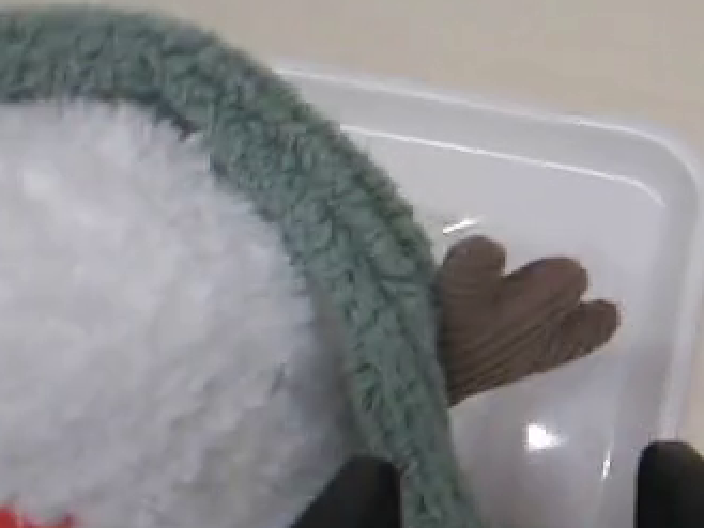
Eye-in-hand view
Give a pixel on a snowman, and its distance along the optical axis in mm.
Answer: column 52, row 349, 191 millimetres
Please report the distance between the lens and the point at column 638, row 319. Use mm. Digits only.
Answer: 345
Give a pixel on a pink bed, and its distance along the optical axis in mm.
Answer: Not in this picture.
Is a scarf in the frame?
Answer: Yes.
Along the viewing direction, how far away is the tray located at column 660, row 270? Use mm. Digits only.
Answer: 347
